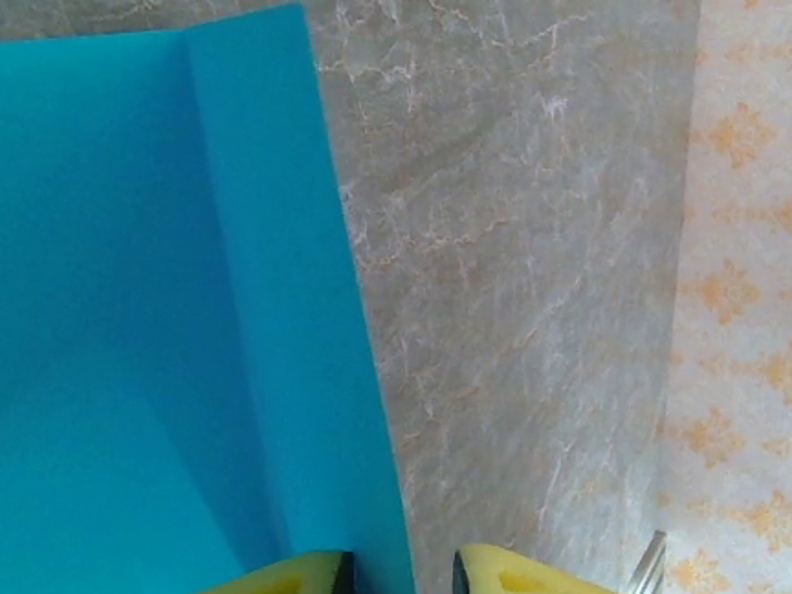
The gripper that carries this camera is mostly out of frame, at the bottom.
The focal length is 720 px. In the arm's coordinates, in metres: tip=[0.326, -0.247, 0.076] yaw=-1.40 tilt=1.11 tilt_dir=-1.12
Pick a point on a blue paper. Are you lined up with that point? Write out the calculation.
Blue paper: at (99, 385)
Going straight down, the gripper lands at: (113, 500)
Gap right in the image ≈ 0.000 m
Gap up in the image ≈ 0.020 m
Image right, in the arm's axes = (cos(yaw), sin(yaw)) = (cos(-1.40), sin(-1.40)) = (0.170, -0.985)
Image up, in the arm's axes = (-sin(yaw), cos(yaw)) = (0.985, 0.170)
Move = gap right × image right + gap up × image up = 0.000 × (0.170, -0.985) + 0.020 × (0.985, 0.170) = (0.020, 0.003) m
Target = tip + move = (0.326, -0.247) + (0.020, 0.003) = (0.346, -0.244) m
Length of the move = √(0.020² + 0.003²) = 0.02022 m
Lined up (within 0.02 m)? 0.02022 ≥ 0.02, so no
